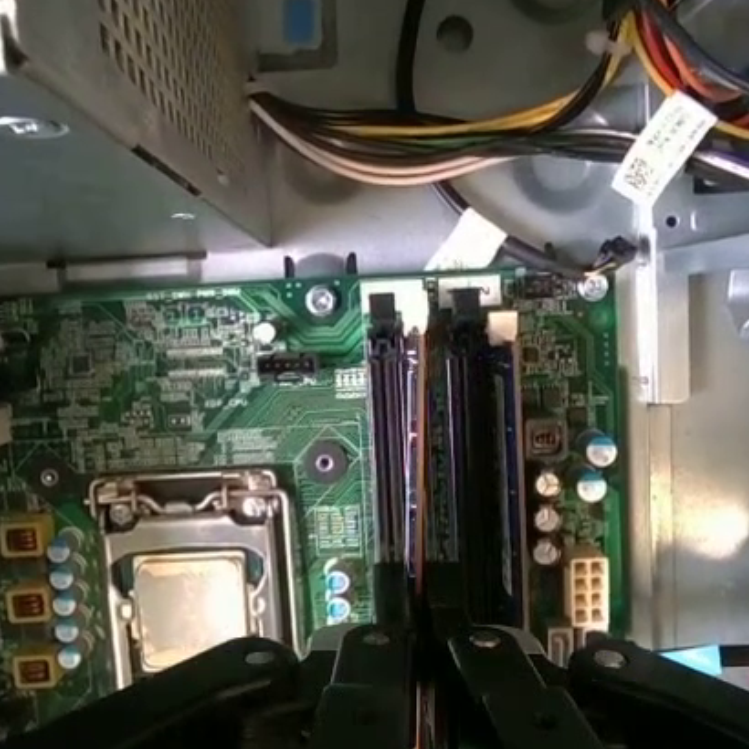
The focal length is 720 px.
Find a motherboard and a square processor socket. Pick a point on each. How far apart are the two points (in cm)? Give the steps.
Motherboard: at (42, 497), depth ≈ 19.5 cm
Square processor socket: at (189, 592), depth ≈ 19.3 cm
Difference in the image plane ≈ 4.7 cm
Depth difference = 19.5 − 19.3 = 0.2 cm
Total distance = √(difference in the image plane² + depth difference²) = √(4.7² + 0.2²) = 4.7 cm
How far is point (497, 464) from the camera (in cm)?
17.5
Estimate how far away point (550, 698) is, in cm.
9.5
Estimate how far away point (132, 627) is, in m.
0.194
